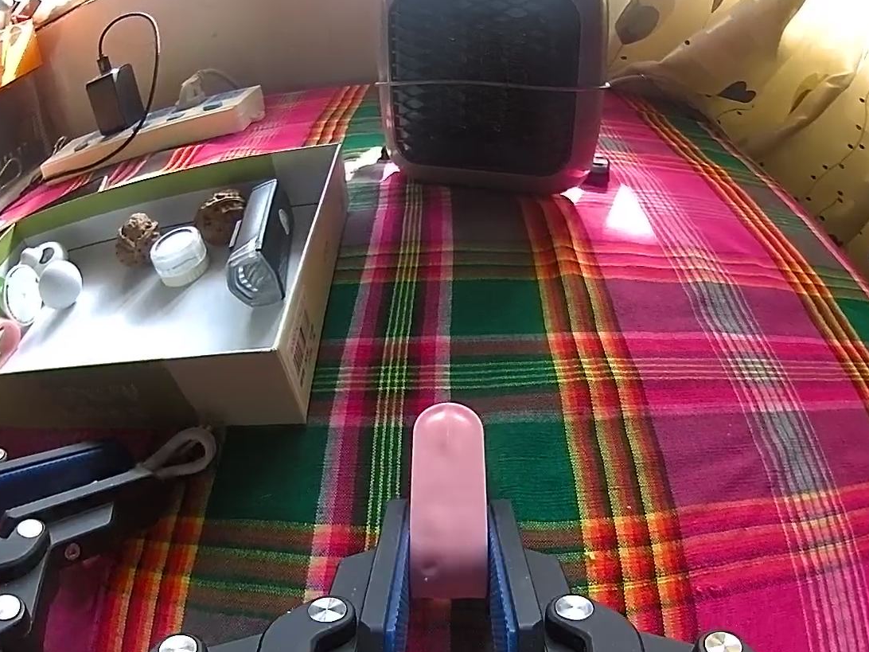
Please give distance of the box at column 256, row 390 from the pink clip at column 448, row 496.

roughly 6.9 centimeters

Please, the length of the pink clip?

roughly 4.8 centimeters

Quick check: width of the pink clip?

roughly 1.7 centimeters

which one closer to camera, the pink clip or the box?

the pink clip

